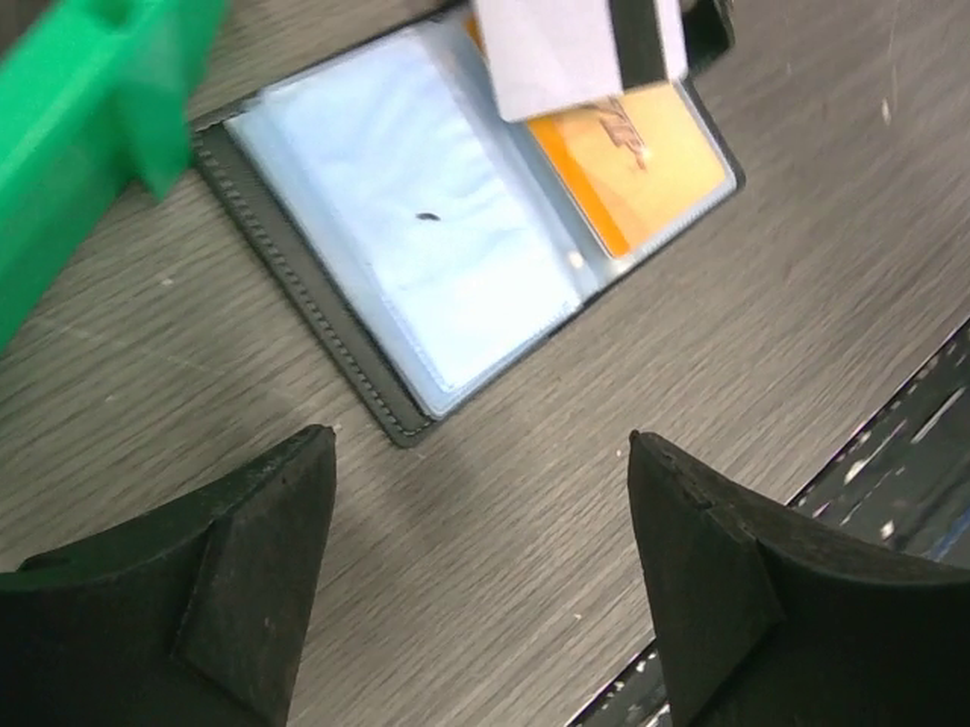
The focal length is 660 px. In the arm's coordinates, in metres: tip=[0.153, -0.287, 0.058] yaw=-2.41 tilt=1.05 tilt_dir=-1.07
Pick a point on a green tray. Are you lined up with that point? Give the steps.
Green tray: at (68, 124)
Going straight down, the gripper lands at: (424, 448)
Gap right in the image ~ -0.079 m
Gap up in the image ~ 0.048 m
Image right, in the arm's axes = (cos(yaw), sin(yaw)) = (cos(-2.41), sin(-2.41)) = (-0.744, -0.668)
Image up, in the arm's axes = (-sin(yaw), cos(yaw)) = (0.668, -0.744)
Move = gap right * image right + gap up * image up = -0.079 * (-0.744, -0.668) + 0.048 * (0.668, -0.744) = (0.091, 0.017) m
Target = tip + move = (0.153, -0.287) + (0.091, 0.017) = (0.244, -0.270) m
Distance to move = sqrt(0.091**2 + 0.017**2) = 0.093 m
Lined up (within 0.02 m)? 0.093 >= 0.02, so no
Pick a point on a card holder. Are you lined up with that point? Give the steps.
Card holder: at (403, 203)
Going straight down, the gripper lands at: (424, 448)
Gap right in the image ~ -0.009 m
Gap up in the image ~ 0.069 m
Image right, in the arm's axes = (cos(yaw), sin(yaw)) = (cos(-2.41), sin(-2.41)) = (-0.744, -0.668)
Image up, in the arm's axes = (-sin(yaw), cos(yaw)) = (0.668, -0.744)
Move = gap right * image right + gap up * image up = -0.009 * (-0.744, -0.668) + 0.069 * (0.668, -0.744) = (0.053, -0.045) m
Target = tip + move = (0.153, -0.287) + (0.053, -0.045) = (0.206, -0.332) m
Distance to move = sqrt(0.053**2 + (-0.045)**2) = 0.070 m
Lined up (within 0.02 m)? 0.070 >= 0.02, so no
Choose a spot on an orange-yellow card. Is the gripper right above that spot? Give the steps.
Orange-yellow card: at (626, 147)
Going straight down, the gripper lands at: (424, 448)
Gap right in the image ~ 0.060 m
Gap up in the image ~ 0.095 m
Image right, in the arm's axes = (cos(yaw), sin(yaw)) = (cos(-2.41), sin(-2.41)) = (-0.744, -0.668)
Image up, in the arm's axes = (-sin(yaw), cos(yaw)) = (0.668, -0.744)
Move = gap right * image right + gap up * image up = 0.060 * (-0.744, -0.668) + 0.095 * (0.668, -0.744) = (0.019, -0.111) m
Target = tip + move = (0.153, -0.287) + (0.019, -0.111) = (0.172, -0.398) m
Distance to move = sqrt(0.019**2 + (-0.111)**2) = 0.113 m
Lined up (within 0.02 m)? 0.113 >= 0.02, so no
